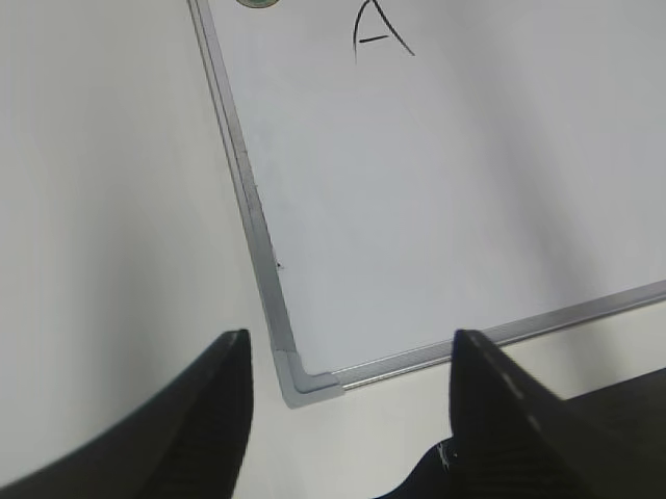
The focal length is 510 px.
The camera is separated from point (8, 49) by 48.0 cm.
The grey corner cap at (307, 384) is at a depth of 42.2 cm.
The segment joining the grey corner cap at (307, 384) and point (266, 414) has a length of 4.1 cm.
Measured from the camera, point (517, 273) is 46.5 cm away.
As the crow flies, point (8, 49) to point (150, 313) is 28.5 cm.
